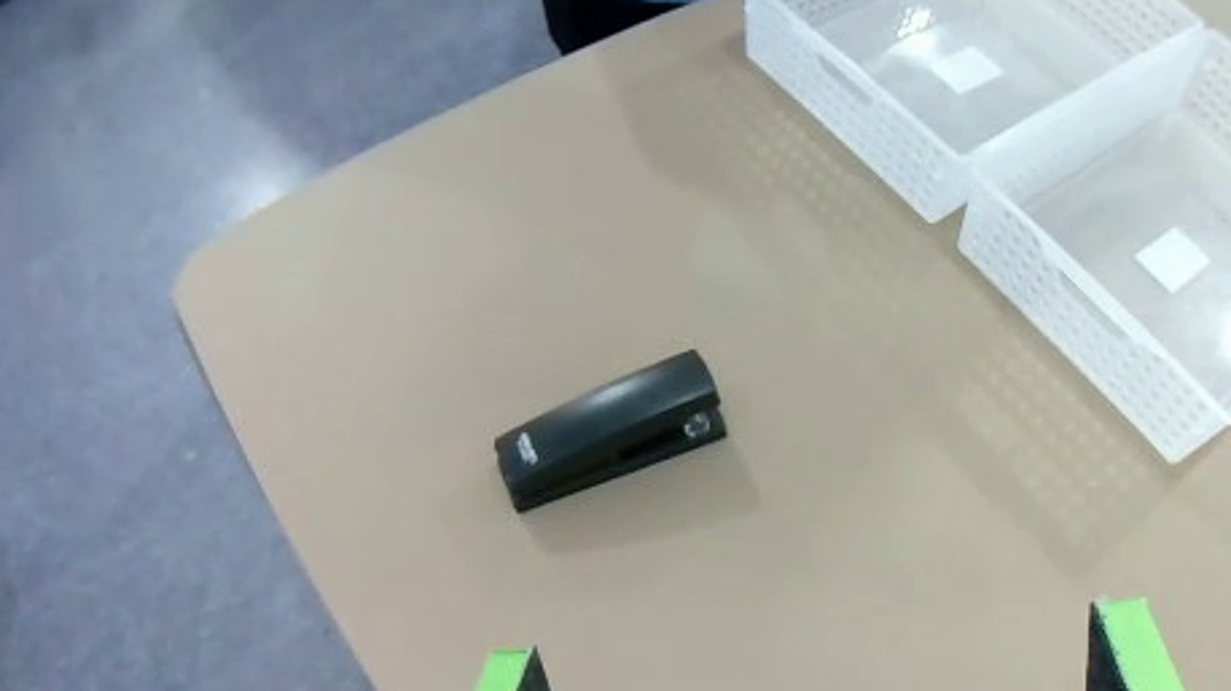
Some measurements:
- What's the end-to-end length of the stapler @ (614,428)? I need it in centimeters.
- Probably 11.4cm.
